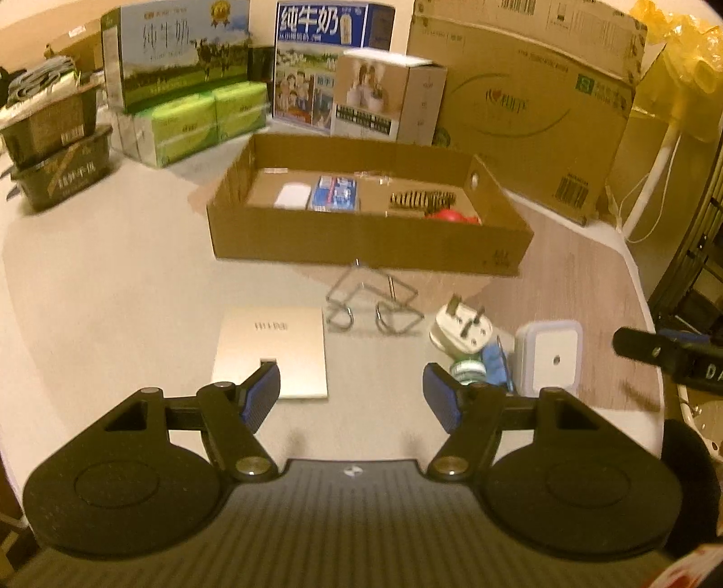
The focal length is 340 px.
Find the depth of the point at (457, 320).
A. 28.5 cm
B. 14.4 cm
A

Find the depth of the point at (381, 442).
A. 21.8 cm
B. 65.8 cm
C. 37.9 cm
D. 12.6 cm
A

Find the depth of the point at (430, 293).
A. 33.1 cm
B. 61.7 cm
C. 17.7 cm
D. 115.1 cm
A

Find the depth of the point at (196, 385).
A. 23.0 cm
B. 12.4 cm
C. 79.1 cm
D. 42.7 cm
A

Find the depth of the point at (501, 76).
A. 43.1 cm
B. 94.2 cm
A

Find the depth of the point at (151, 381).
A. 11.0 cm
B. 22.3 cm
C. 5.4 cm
B

